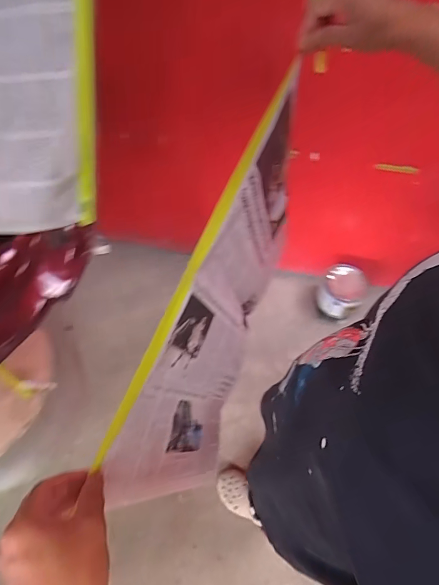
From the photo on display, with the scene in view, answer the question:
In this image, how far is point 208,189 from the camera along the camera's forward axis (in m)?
1.522

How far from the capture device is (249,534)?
1.199 metres

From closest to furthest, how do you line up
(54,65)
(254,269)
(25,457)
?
1. (54,65)
2. (254,269)
3. (25,457)

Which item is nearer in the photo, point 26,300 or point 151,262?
point 26,300

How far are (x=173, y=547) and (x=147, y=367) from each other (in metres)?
1.070

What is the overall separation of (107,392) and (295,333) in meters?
0.743

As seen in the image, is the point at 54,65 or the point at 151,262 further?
the point at 151,262

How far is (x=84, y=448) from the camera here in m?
1.367

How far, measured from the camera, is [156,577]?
1.135 metres

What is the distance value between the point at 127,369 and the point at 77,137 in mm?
1120

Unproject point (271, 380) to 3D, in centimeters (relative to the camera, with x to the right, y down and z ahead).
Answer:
(19.3, 32.4, 140.9)

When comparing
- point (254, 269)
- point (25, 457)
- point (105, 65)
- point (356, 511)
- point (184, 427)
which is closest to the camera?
point (356, 511)

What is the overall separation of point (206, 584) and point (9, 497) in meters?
0.685

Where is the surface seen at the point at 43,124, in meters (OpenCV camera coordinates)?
(-0.215, -0.205, 0.466)

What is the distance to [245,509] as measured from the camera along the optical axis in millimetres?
1186

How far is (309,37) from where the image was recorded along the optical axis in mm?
447

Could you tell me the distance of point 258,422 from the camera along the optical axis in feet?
4.481

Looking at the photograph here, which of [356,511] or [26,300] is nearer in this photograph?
[356,511]

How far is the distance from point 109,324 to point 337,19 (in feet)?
4.644

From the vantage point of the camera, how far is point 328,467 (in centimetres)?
26.2

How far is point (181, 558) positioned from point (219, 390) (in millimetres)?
872

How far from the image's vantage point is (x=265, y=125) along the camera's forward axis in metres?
0.434

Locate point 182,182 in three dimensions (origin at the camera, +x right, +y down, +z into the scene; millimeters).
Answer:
(-134, -403, 1404)
